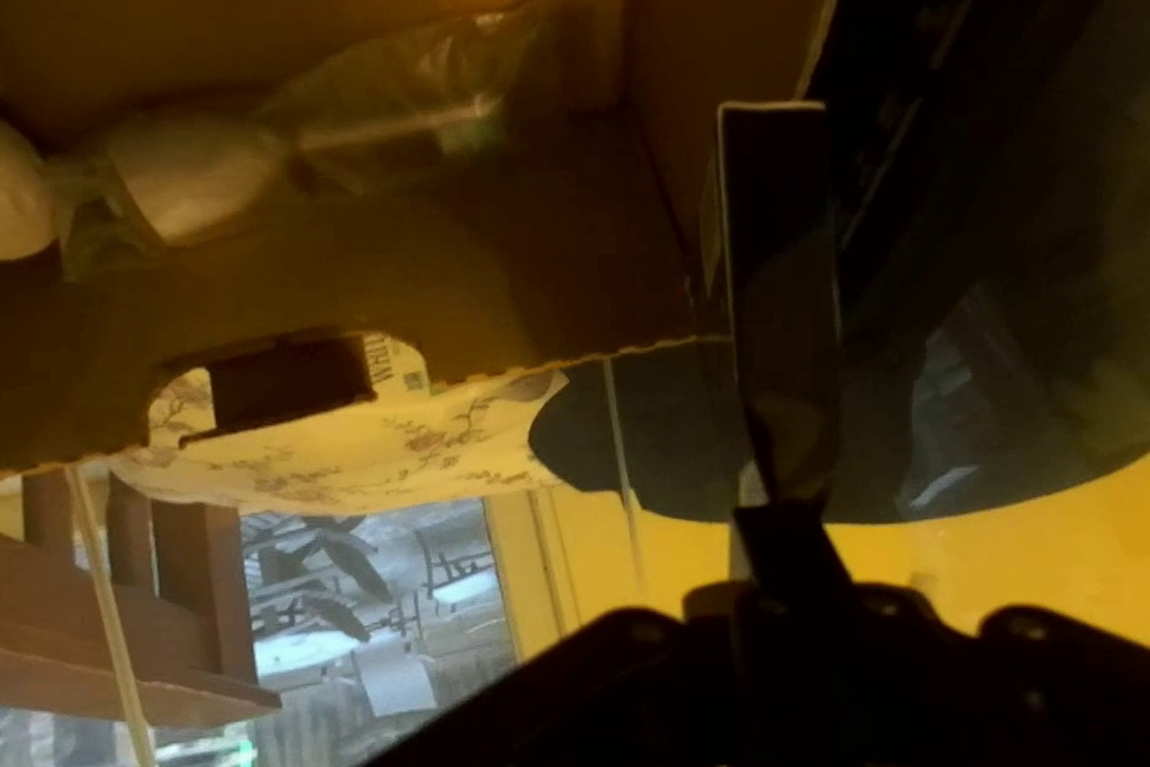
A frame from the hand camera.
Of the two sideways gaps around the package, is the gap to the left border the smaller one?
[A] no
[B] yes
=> A
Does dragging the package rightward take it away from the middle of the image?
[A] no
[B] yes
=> B
